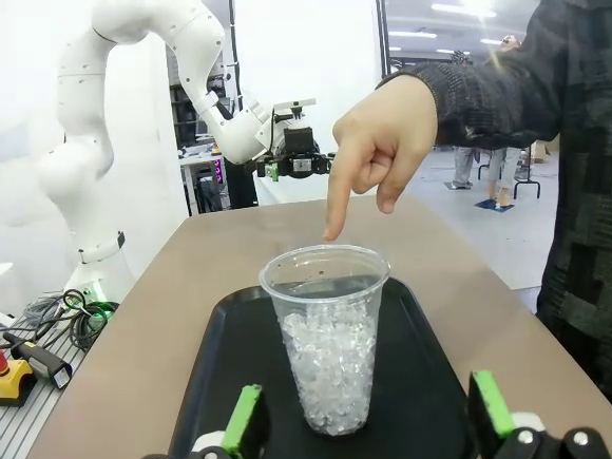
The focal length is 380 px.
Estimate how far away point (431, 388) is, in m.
0.351
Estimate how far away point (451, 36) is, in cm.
531.3
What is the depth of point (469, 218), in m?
3.330
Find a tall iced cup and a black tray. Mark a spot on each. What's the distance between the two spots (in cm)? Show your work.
Tall iced cup: pixel (324, 287), depth: about 29.1 cm
Black tray: pixel (414, 447), depth: about 28.9 cm
Gap in the image plane: about 15.6 cm
Depth gap = 29.1 - 28.9 = 0.2 cm
Distance = sqrt(gap in the image plane^2 + depth gap^2) = sqrt(15.6^2 + 0.2^2) = 15.6 cm
